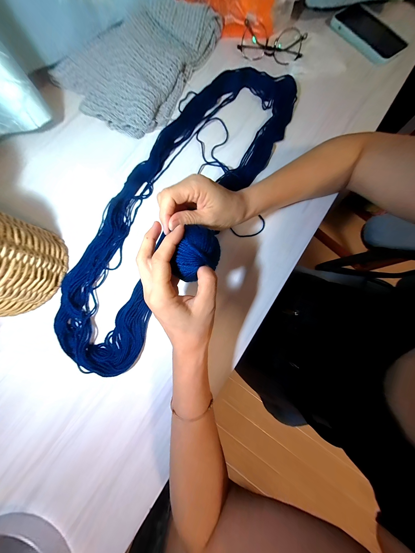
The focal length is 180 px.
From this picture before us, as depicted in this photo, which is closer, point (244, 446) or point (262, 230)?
point (262, 230)

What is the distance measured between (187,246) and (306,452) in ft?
4.506

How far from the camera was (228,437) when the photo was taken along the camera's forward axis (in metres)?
0.941

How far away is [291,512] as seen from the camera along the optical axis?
18.5cm

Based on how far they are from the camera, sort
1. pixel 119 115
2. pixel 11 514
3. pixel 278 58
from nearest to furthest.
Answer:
pixel 11 514, pixel 119 115, pixel 278 58

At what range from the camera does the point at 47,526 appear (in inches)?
8.75

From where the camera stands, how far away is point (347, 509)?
0.812 m

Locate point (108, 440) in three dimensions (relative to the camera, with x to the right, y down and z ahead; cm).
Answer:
(-14.3, 23.5, 25.2)

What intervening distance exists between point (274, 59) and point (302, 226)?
1.244 feet

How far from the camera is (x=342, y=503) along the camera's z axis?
2.710ft

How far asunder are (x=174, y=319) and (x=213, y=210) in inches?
4.96

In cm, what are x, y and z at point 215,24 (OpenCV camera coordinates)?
(1.6, -51.2, 35.7)

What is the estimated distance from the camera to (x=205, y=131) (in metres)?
0.336

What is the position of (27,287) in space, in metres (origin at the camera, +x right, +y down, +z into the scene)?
(-0.246, 0.015, 0.239)

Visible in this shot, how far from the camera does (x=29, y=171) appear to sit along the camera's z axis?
1.075 ft

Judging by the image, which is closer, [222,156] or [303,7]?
[222,156]

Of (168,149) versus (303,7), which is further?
(303,7)

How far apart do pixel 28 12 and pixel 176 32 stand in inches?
10.14

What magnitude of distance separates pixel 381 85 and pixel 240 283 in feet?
1.821

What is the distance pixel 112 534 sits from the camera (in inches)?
8.67

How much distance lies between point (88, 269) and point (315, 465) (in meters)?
1.412

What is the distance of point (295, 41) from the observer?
0.358 meters

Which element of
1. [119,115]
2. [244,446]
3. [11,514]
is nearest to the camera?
[11,514]
